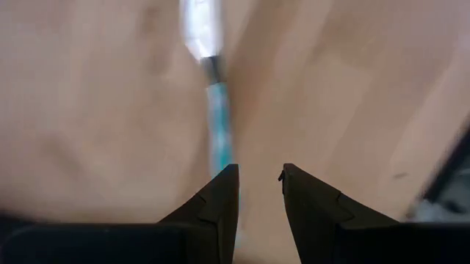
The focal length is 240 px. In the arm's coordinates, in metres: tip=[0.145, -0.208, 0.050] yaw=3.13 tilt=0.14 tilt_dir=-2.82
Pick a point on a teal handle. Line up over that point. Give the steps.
Teal handle: at (219, 128)
Spot straight below the gripper: (241, 138)
Offset right in the image: about -0.015 m
Offset up in the image: about 0.008 m
Image right, in the arm's axes = (cos(yaw), sin(yaw)) = (cos(3.13), sin(3.13)) = (-1.000, 0.012)
Image up, in the arm's axes = (-sin(yaw), cos(yaw)) = (-0.012, -1.000)
Move = offset right * image right + offset up * image up = -0.015 * (-1.000, 0.012) + 0.008 * (-0.012, -1.000) = (0.015, -0.008) m
Target = tip + move = (0.145, -0.208) + (0.015, -0.008) = (0.160, -0.216) m
Length of the move = sqrt(0.015^2 + (-0.008)^2) = 0.017 m
Lined up before moving (within 0.02 m)? 0.017 < 0.02, so yes
